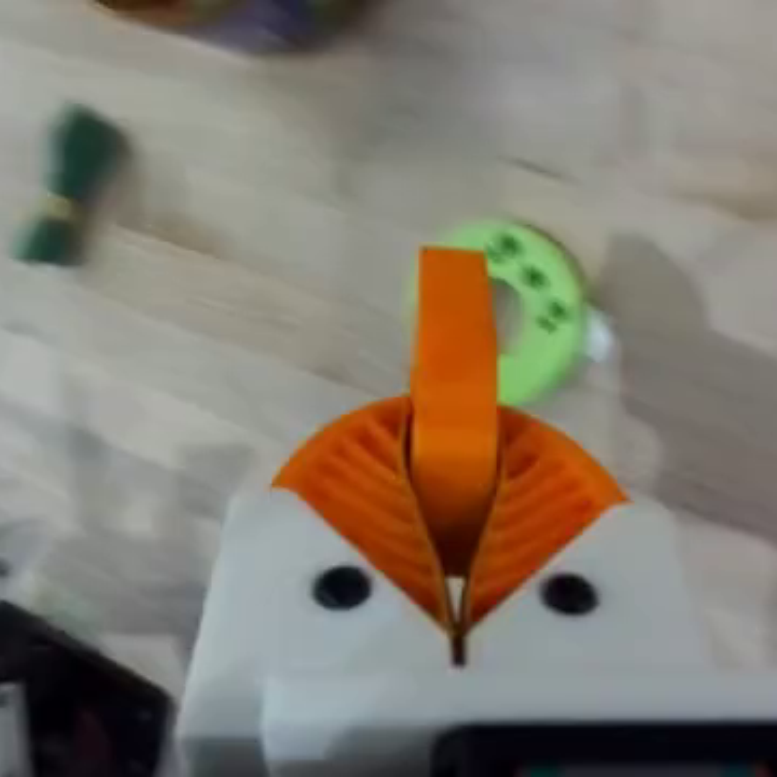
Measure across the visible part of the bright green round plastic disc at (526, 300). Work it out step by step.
Real size ≈ 8.2 cm
Edges: (498, 221), (556, 384)
Apparent size = √((556 − 498)² + (384 − 221)²) = 173 px
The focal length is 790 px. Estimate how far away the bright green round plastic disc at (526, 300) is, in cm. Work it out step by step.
Distance from the camera = focal length × real size ÷ apparent size = 790 × 8.2 ÷ 173 = 37.4 cm
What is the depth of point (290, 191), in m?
0.439
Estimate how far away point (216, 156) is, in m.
0.452
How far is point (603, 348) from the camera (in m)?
0.387
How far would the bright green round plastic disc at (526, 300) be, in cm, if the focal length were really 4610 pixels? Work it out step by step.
Distance from the camera = focal length × real size ÷ apparent size = 4610 × 8.2 ÷ 173 = 218.5 cm
